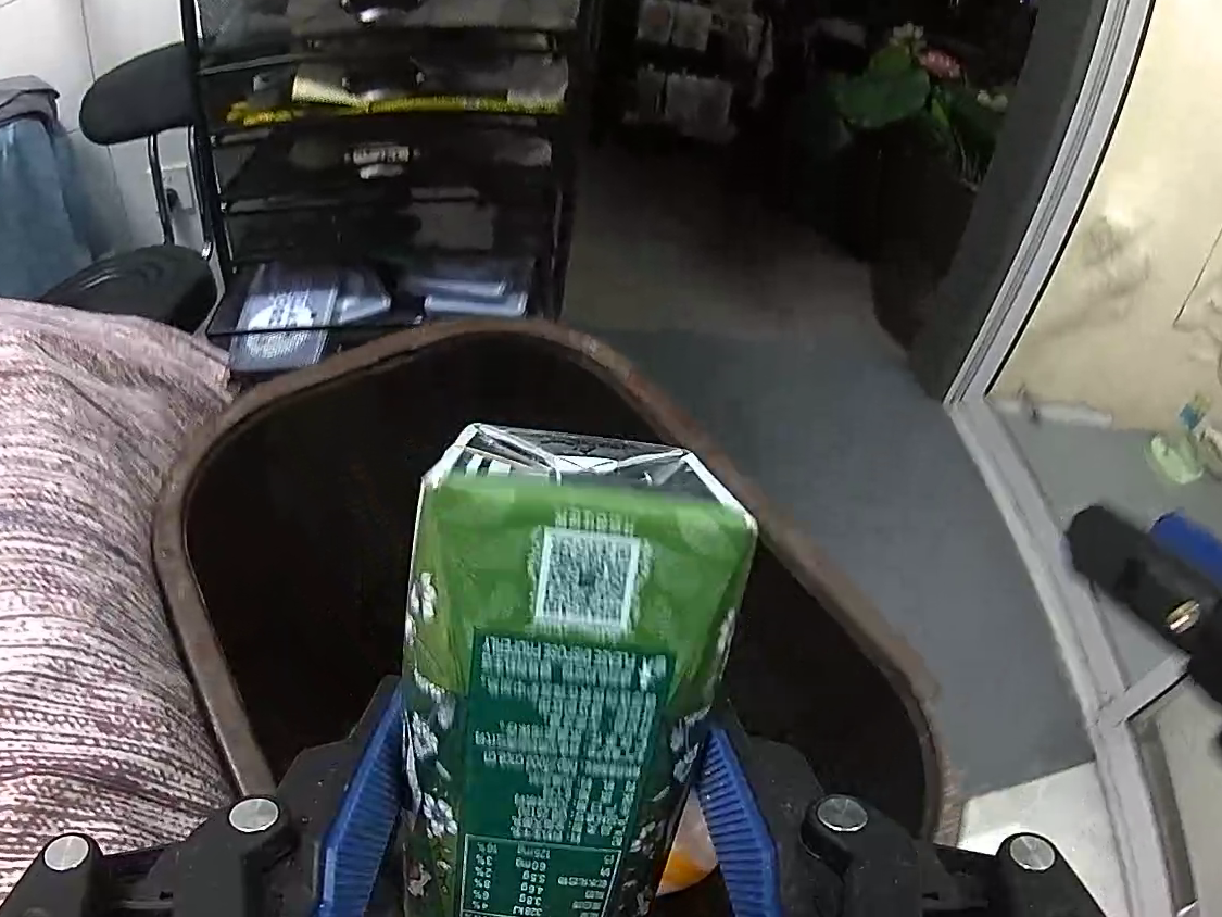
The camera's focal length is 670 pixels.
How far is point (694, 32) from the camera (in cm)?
202.4
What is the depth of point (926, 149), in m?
1.373
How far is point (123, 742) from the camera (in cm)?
13.5
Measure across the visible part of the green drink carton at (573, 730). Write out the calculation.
Physical size ≈ 4.5 cm
Opposite edges: (403, 712), (703, 744)
Size in pixels = √((703 − 403)² + (744 − 712)²) = 302 px
